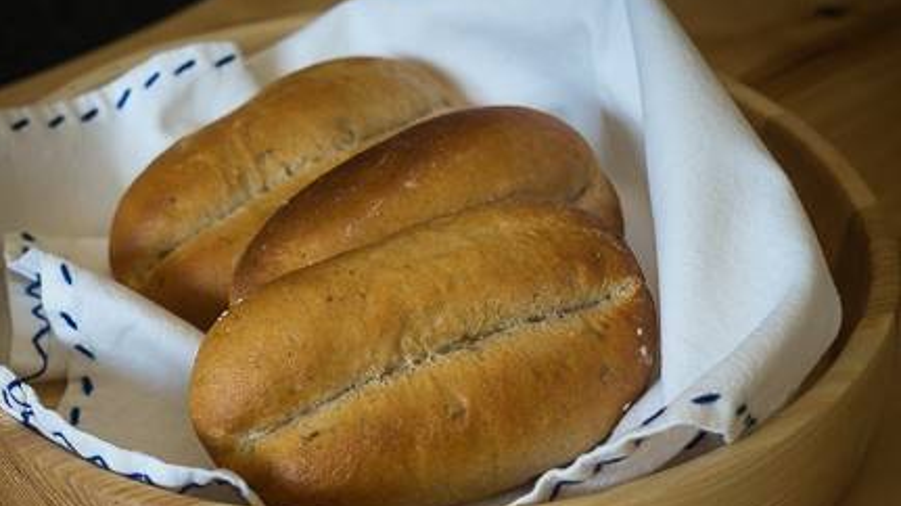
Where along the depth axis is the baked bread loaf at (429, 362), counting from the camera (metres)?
0.632 m

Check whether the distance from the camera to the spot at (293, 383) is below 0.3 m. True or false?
false

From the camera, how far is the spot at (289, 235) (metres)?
0.686 m

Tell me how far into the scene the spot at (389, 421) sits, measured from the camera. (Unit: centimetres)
62.1 cm

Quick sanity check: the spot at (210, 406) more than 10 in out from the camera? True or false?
true

